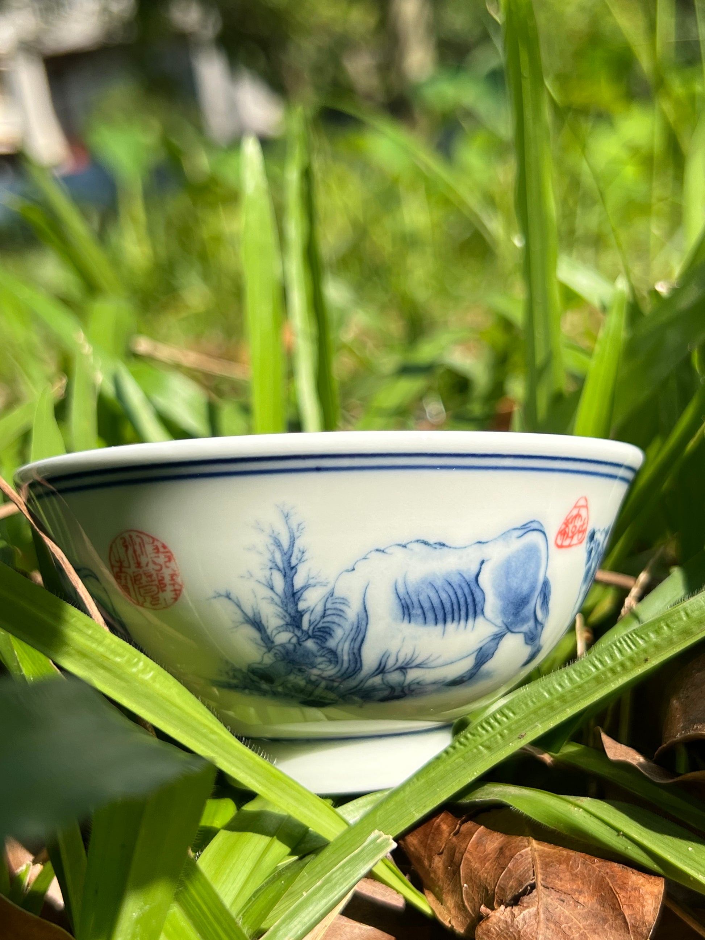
Q1. What's the span of the cup rim located at (339,449) along its longest direction? Roughly is fine. Don't use digits.
A1. Three inches.

Q2. What's the distance to the blue and white teacup located at (341,577) from the camera position? Roughly is fine. Don't use digits.
A2. Six inches.

